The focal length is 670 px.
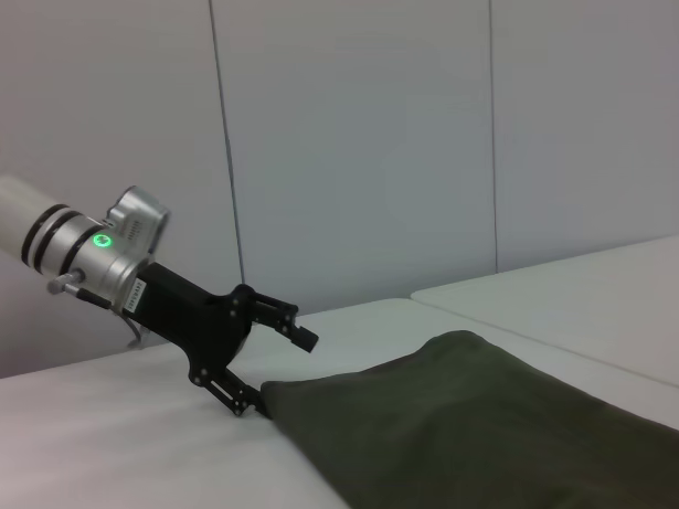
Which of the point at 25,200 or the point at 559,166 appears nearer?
the point at 25,200

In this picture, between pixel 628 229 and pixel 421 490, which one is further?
pixel 628 229

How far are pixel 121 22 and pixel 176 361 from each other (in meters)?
0.383

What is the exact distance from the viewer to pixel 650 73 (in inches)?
42.33

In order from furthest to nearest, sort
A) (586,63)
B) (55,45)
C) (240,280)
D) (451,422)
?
(586,63) → (240,280) → (55,45) → (451,422)

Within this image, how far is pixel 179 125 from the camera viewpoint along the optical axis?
31.59 inches

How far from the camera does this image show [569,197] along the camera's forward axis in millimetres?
1060

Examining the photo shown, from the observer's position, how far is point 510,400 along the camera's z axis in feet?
1.741

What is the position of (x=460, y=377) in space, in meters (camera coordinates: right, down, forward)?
(0.103, 0.104, 0.569)

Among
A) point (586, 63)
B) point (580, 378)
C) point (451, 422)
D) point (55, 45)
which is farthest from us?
point (586, 63)

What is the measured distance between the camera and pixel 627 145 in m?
1.083

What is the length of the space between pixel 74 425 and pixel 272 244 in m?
0.374

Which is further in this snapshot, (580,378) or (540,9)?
(540,9)

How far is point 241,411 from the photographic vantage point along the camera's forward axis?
54.5 centimetres

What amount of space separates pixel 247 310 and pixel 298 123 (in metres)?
0.391

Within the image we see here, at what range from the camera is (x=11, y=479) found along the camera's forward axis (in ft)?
1.565

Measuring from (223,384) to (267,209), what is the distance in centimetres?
36.4

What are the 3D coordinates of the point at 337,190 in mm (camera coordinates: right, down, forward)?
(-3, -86, 900)

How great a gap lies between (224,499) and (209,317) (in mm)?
151

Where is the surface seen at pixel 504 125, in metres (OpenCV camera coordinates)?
(0.243, -0.191, 0.991)

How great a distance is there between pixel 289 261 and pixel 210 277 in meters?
0.108

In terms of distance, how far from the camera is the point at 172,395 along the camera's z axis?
0.612 metres

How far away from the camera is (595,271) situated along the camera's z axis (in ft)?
3.152
